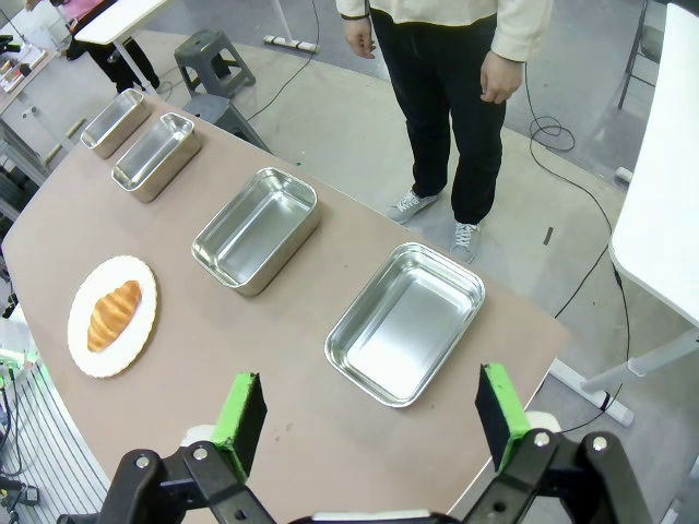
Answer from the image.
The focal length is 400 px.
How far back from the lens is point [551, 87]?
179.9 cm
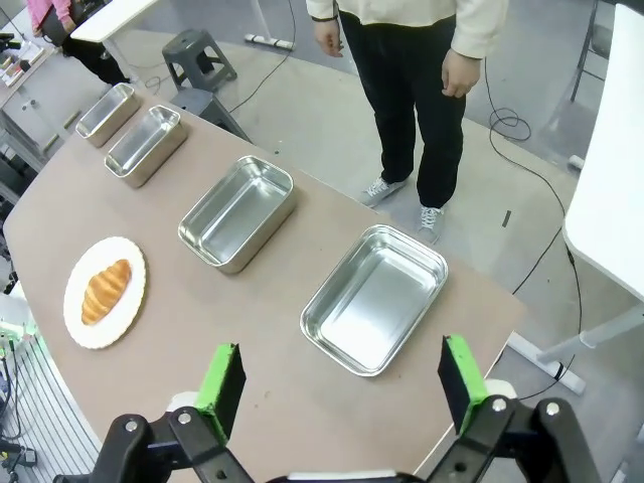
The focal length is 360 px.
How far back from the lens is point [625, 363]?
105.3 cm
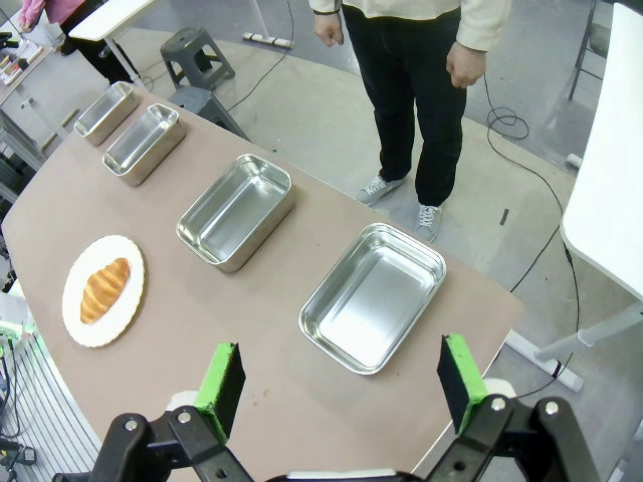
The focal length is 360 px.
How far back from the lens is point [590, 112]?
158.9 cm
